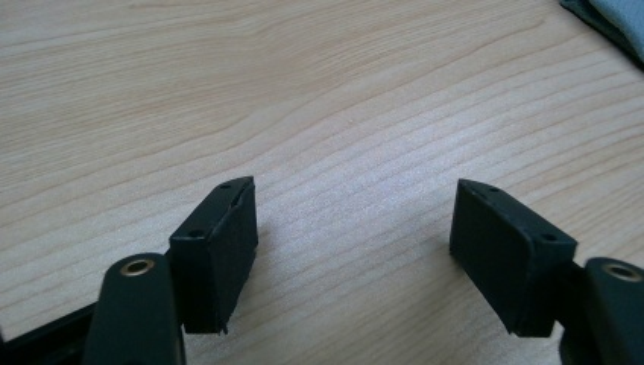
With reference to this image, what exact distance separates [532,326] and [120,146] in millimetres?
139

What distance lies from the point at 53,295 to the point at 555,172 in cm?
17.2

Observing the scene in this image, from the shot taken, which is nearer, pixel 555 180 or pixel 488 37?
pixel 555 180

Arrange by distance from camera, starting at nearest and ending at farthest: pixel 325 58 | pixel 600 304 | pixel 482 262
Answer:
pixel 600 304
pixel 482 262
pixel 325 58

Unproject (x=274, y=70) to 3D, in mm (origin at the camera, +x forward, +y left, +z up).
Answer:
(147, 21, 50)

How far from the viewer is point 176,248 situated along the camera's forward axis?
0.205ft

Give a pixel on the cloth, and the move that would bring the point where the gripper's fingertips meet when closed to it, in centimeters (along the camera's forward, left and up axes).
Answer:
(615, 20), offset (4.6, -13.3, 8.6)

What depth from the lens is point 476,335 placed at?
0.093m

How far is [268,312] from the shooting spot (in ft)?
0.312

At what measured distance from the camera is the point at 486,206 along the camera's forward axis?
7.5cm

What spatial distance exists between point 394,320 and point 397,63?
11.0 centimetres

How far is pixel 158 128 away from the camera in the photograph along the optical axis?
0.129m

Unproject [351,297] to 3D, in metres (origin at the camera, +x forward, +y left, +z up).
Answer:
(0.098, -0.009, -0.034)

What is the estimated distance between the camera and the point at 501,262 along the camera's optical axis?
0.070 meters

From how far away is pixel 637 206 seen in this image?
114mm

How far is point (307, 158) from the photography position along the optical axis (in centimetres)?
12.3

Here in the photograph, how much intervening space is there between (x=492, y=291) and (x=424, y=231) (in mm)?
36

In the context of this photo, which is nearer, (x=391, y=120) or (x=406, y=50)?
(x=391, y=120)
